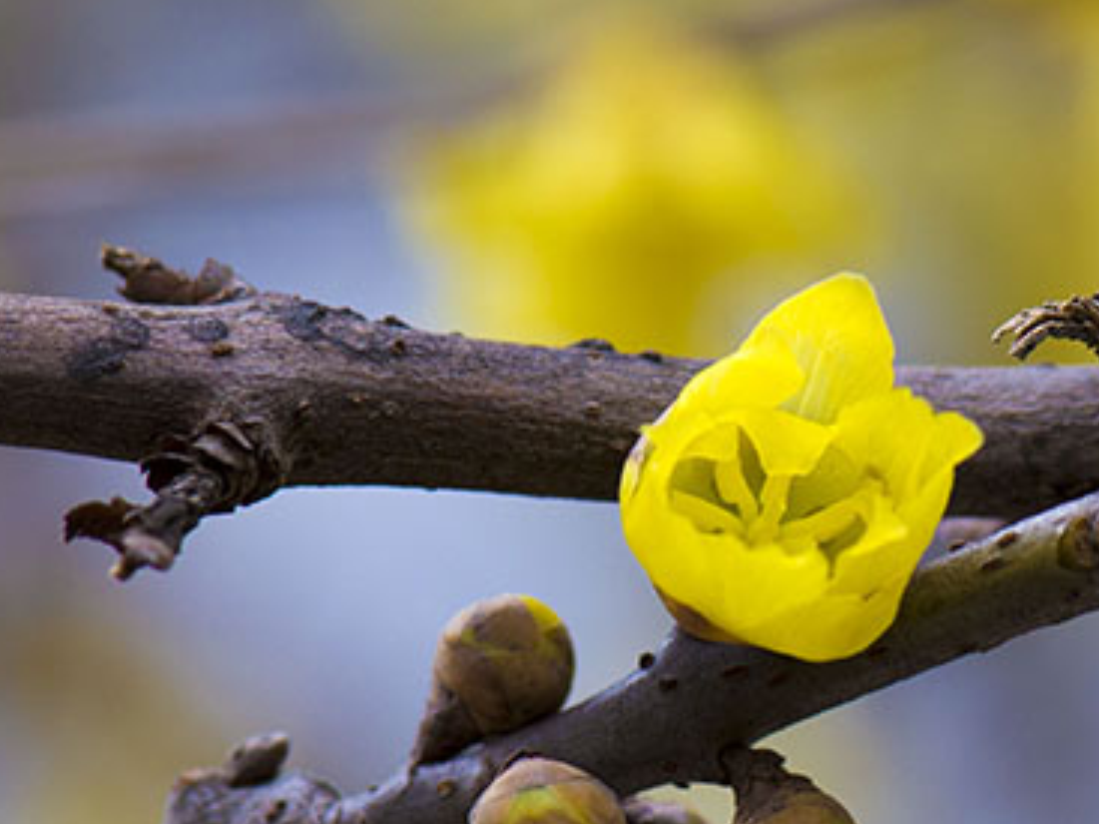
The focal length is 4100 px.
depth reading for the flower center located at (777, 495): 18.9 cm.
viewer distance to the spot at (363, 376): 19.0 cm.
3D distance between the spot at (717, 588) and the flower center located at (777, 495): 0.6 cm.
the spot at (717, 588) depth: 18.6 cm.
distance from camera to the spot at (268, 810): 19.4 cm.
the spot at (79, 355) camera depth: 18.5 cm.
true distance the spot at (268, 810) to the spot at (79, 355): 2.5 cm.
